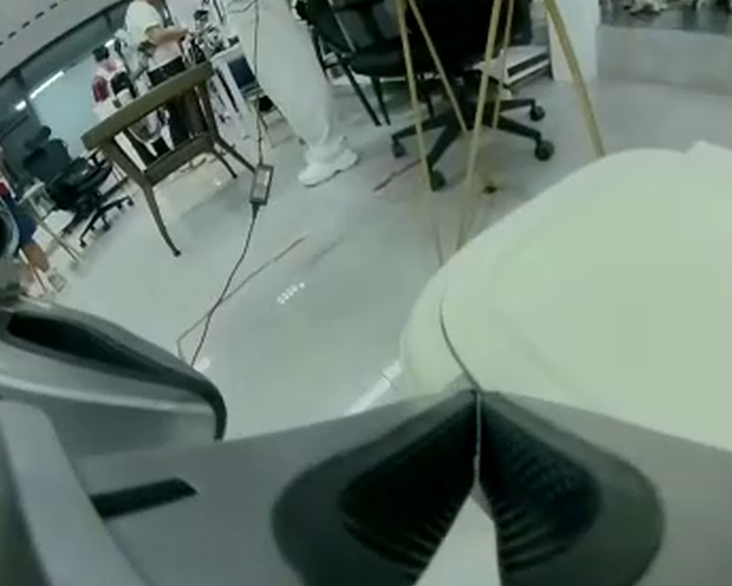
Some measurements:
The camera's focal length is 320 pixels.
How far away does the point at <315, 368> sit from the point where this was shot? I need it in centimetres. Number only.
74.0

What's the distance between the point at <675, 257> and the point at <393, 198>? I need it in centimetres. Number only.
101.5

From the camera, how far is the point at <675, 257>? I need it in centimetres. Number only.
10.7

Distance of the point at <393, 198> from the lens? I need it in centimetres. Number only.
107.2

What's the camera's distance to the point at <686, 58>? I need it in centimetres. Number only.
73.7

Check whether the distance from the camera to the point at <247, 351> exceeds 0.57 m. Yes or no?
yes

